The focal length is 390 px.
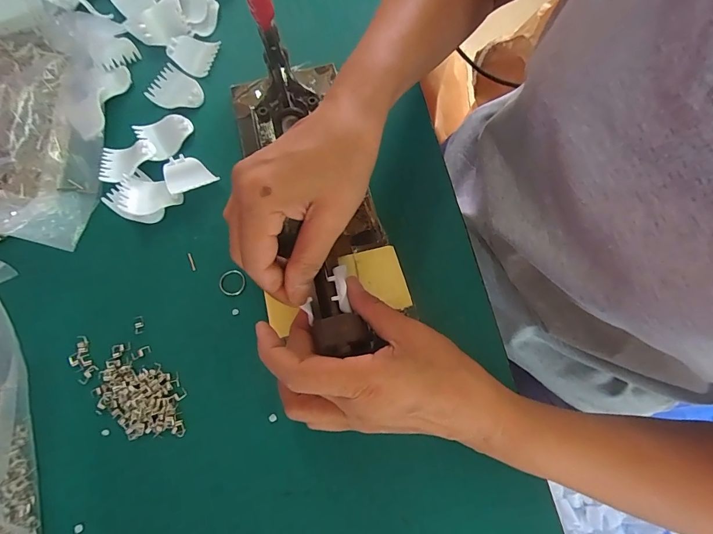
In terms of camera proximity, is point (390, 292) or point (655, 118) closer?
point (655, 118)

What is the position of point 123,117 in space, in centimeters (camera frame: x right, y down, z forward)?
(-20.9, -13.4, 34.8)

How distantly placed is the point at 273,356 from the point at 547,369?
268 mm

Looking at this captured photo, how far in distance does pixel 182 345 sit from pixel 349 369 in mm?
153

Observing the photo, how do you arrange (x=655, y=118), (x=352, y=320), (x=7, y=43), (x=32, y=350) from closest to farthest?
(x=655, y=118) < (x=352, y=320) < (x=32, y=350) < (x=7, y=43)

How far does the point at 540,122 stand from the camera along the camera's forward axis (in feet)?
0.789

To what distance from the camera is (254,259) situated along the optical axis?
0.228 metres

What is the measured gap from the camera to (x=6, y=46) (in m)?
0.360

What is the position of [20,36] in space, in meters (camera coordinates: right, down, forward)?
(-0.318, -0.218, 0.367)

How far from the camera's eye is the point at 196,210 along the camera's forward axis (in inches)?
12.74

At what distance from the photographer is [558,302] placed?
1.077 ft

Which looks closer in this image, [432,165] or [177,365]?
[177,365]

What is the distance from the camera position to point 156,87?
0.354 meters

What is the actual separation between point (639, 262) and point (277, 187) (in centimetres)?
20.0

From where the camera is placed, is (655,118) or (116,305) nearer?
(655,118)

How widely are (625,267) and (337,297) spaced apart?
169mm

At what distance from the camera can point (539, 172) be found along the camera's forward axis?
264mm

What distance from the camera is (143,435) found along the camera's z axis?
0.922ft

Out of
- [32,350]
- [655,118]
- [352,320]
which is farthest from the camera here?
[32,350]

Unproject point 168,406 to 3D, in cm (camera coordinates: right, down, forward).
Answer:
(-13.9, 10.3, 28.6)

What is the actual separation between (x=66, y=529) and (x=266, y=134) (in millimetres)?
318

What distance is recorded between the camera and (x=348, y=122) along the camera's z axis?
0.225m

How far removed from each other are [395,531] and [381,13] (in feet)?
1.202
